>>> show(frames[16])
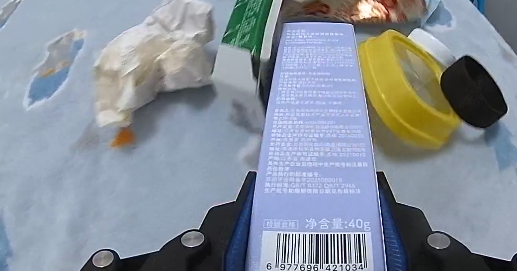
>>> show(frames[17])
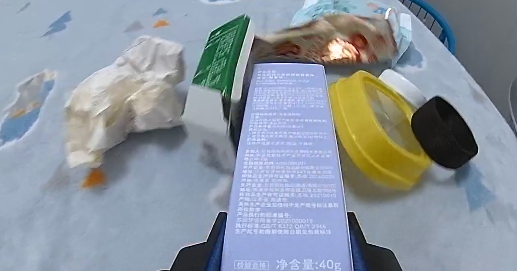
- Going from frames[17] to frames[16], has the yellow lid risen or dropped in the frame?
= risen
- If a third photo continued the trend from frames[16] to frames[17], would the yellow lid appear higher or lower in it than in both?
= lower
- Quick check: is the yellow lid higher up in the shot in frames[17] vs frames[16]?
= no
